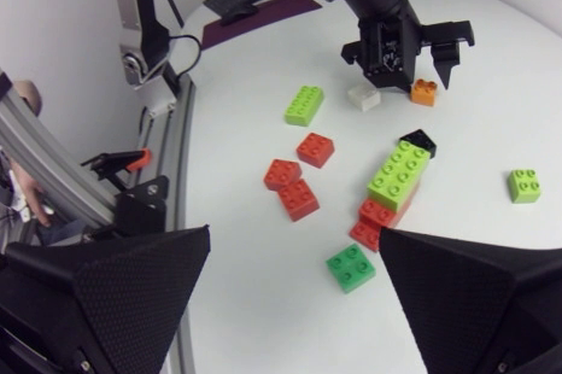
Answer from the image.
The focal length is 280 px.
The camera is twenty-four centimetres above the table.
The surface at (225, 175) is zero centimetres above the table.
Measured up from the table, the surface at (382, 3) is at sixteen centimetres.
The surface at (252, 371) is zero centimetres above the table.
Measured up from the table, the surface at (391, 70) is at eleven centimetres.
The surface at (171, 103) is four centimetres above the table.
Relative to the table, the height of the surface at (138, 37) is seventeen centimetres.
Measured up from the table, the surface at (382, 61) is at eleven centimetres.
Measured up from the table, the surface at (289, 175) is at two centimetres.
